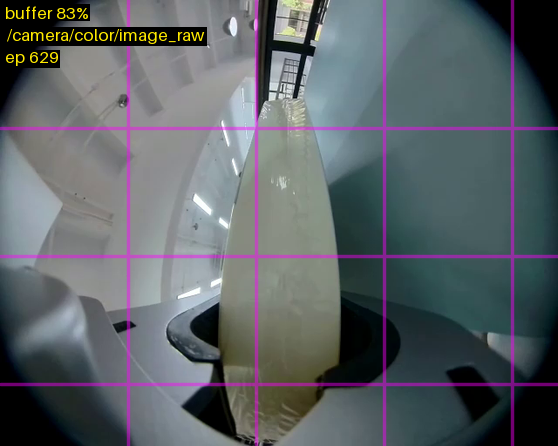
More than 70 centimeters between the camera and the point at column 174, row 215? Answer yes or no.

yes

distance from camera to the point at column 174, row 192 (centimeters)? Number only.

134

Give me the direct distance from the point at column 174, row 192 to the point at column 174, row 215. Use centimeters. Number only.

29

